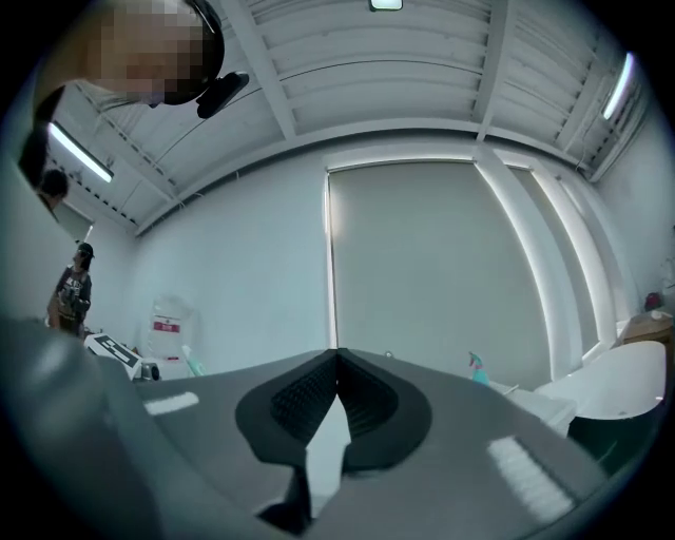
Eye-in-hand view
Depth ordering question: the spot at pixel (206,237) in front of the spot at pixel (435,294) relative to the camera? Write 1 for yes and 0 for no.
0
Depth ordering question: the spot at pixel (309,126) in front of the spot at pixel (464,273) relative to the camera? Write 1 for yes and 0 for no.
0
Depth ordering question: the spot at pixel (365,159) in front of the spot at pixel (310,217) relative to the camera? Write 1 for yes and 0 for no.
0
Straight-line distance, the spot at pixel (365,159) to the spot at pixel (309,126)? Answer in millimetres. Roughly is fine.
647 mm
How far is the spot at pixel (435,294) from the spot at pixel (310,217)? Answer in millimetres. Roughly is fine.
917 mm
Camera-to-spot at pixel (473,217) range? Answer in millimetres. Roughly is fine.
982 mm
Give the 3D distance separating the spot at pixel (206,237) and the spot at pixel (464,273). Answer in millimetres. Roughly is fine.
2084 mm
